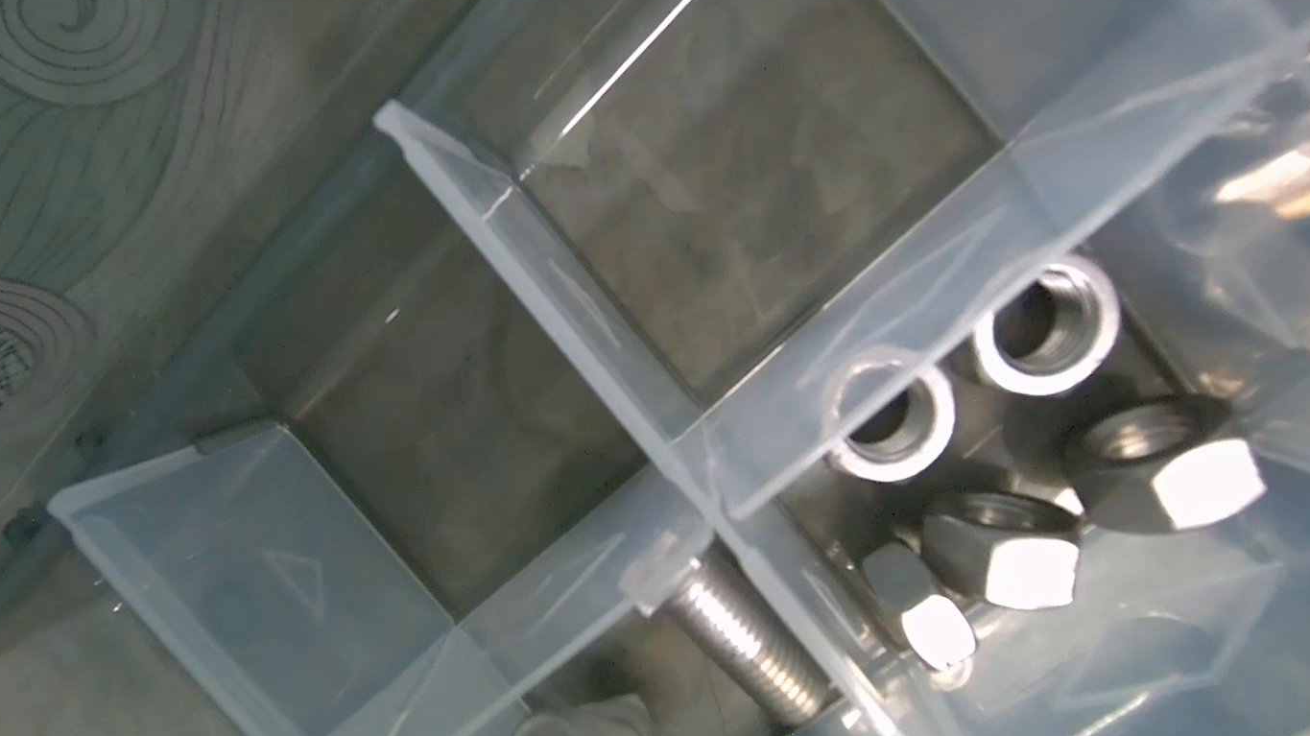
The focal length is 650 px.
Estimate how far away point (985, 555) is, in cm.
11.0
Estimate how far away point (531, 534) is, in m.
0.146
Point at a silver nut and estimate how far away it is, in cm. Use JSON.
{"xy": [1159, 467], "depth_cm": 10.3}
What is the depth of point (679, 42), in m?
0.122
